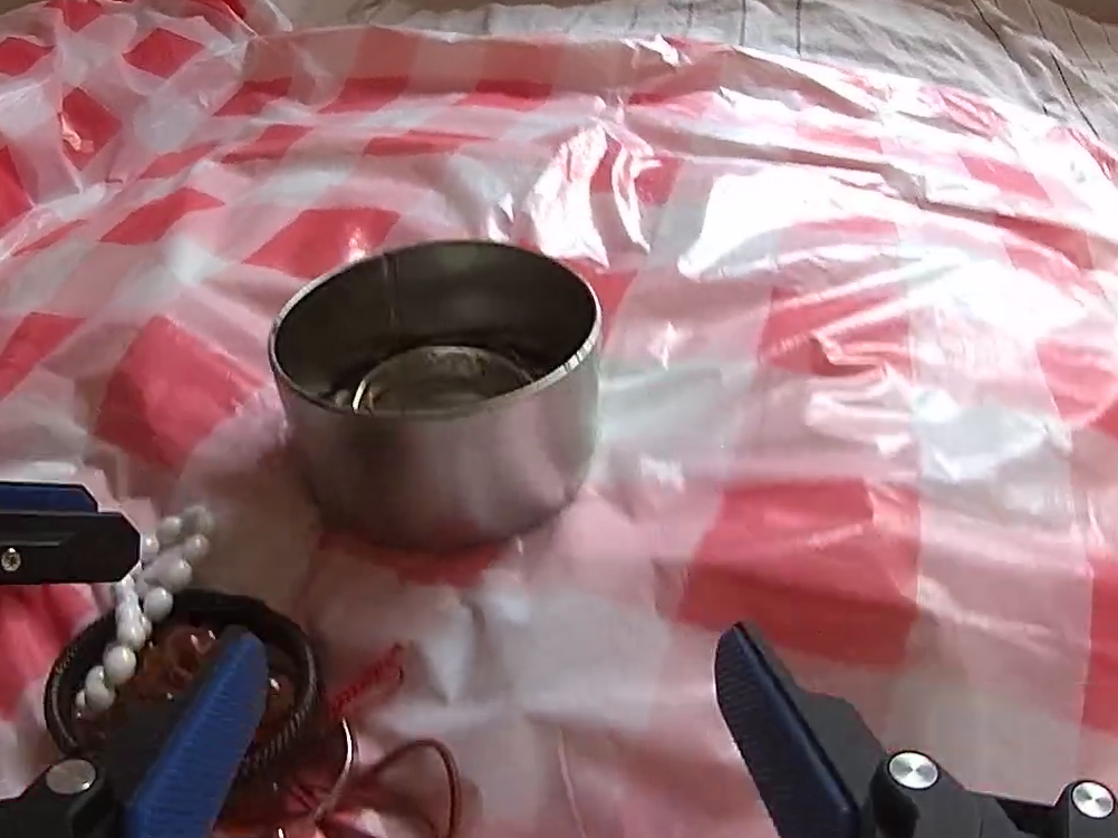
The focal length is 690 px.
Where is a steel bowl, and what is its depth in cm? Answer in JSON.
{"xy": [434, 373], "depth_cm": 22.9}
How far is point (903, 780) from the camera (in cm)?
6.6
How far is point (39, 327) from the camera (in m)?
0.274
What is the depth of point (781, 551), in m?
0.160
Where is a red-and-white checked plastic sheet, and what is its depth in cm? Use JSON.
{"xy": [1011, 419], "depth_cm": 17.5}
